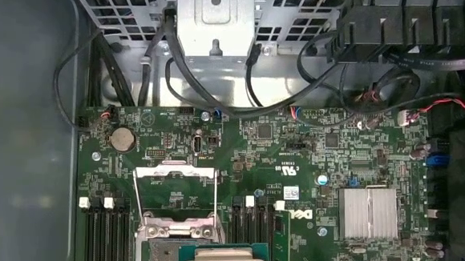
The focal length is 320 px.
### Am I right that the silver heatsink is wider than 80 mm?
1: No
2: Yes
1

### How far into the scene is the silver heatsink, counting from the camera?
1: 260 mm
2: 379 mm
1

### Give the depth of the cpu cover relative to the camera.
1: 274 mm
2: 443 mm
1

